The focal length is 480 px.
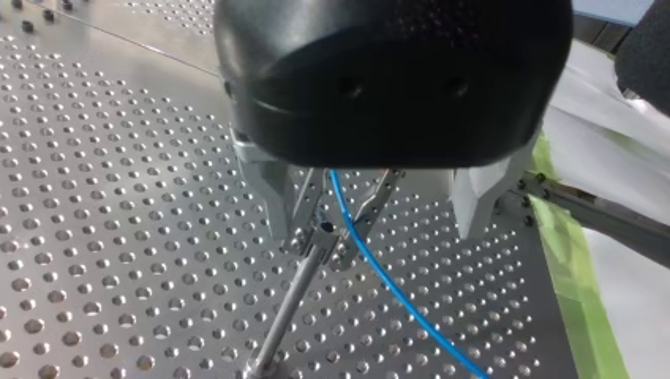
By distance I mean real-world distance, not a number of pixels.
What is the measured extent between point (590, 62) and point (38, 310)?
3.514ft

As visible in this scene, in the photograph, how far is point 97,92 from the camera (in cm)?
40.0

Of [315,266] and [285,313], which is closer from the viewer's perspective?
[315,266]

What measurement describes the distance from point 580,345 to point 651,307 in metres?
0.12

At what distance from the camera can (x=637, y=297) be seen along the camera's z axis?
1.476 ft

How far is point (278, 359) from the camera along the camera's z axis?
11.30 inches

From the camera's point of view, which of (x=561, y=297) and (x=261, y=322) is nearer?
(x=261, y=322)

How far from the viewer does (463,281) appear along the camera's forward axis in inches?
15.25

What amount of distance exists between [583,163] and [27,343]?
0.61 meters

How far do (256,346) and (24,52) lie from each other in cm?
32.5

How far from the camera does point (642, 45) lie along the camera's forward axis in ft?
3.18

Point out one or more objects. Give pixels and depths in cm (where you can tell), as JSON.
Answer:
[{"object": "cable", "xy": [395, 291]}, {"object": "upright post", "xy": [293, 303], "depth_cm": 23.5}]

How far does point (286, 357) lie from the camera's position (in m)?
0.29

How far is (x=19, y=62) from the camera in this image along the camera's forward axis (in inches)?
15.47

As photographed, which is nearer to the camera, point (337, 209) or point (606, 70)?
point (337, 209)

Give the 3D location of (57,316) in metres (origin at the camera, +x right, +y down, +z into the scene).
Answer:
(-0.153, 0.061, 0.261)

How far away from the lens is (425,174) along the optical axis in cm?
47.7

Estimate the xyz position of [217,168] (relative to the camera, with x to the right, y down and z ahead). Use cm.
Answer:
(-9.9, -2.9, 38.4)
